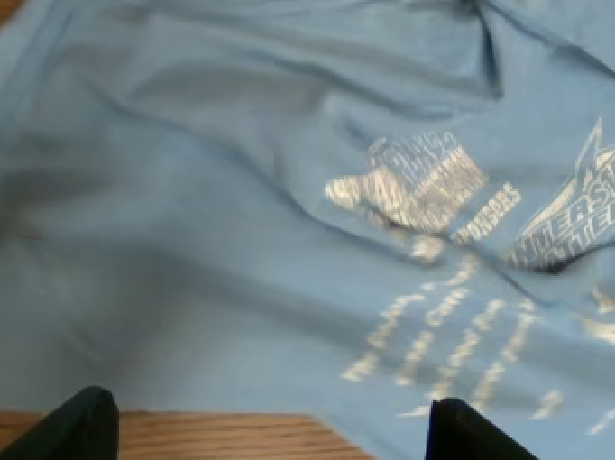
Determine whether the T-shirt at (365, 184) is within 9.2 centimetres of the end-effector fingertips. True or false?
false
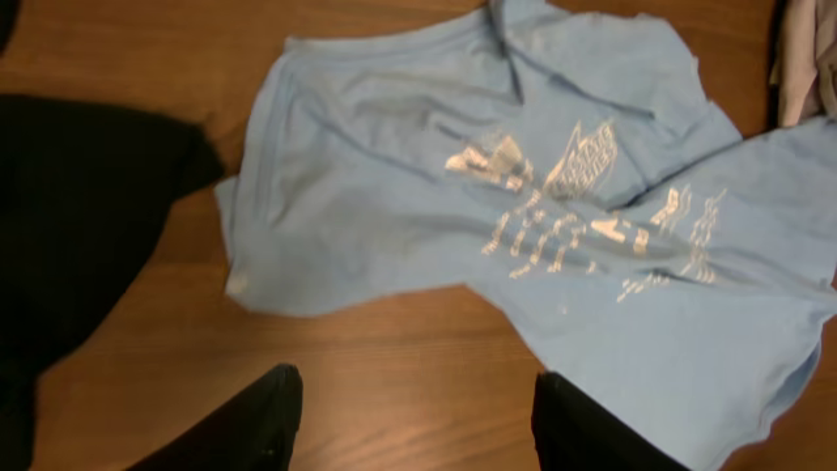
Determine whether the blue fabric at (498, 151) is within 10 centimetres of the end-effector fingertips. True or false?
false
